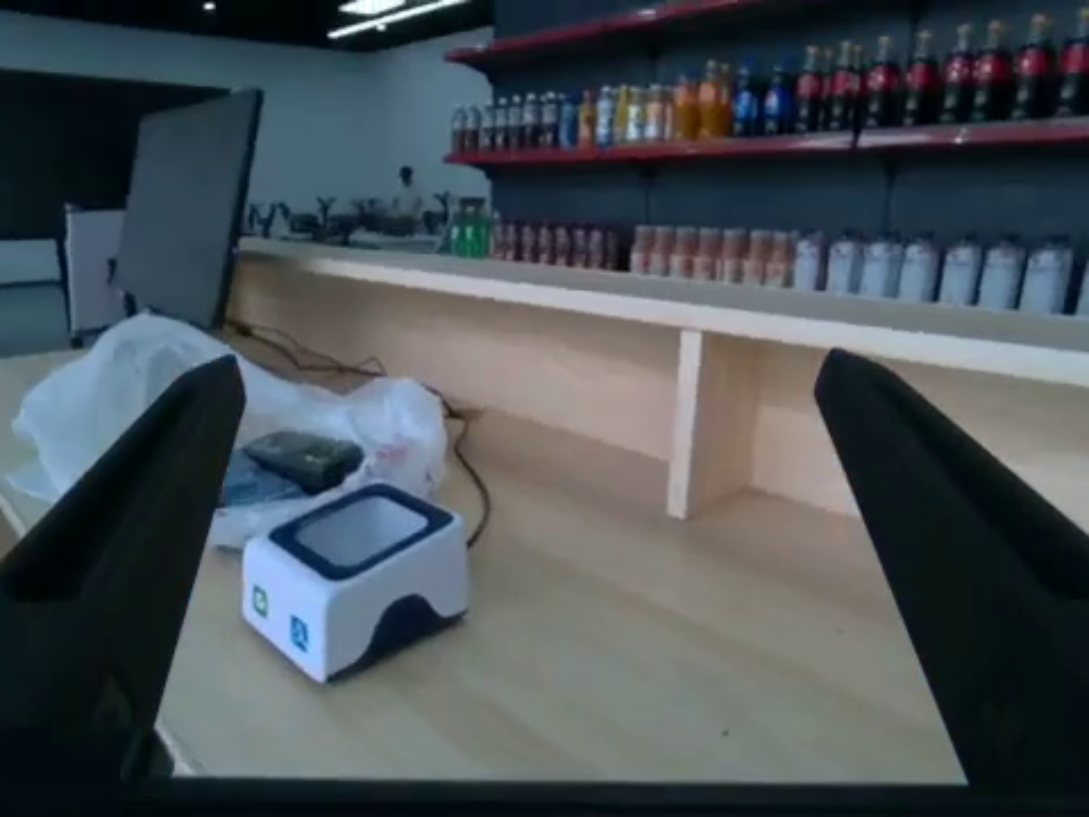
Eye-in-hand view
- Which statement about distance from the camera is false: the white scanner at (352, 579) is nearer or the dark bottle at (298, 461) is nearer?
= the dark bottle is nearer
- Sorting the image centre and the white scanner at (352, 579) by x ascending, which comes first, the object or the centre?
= the object
